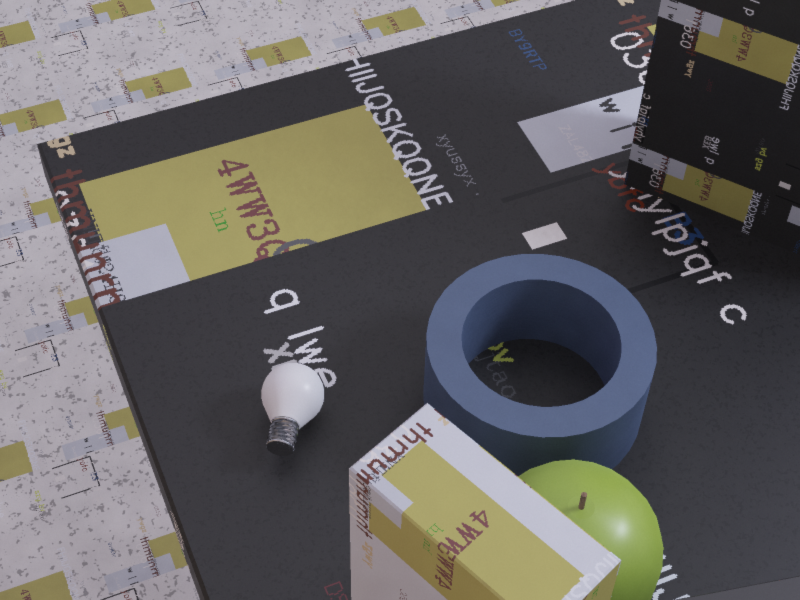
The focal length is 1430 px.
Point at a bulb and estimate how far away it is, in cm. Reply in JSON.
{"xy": [290, 404], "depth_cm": 68.3}
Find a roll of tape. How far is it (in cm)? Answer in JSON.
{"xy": [556, 316], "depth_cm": 72.3}
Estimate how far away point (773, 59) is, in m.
0.699
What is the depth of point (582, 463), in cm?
62.0
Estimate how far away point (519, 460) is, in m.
0.663
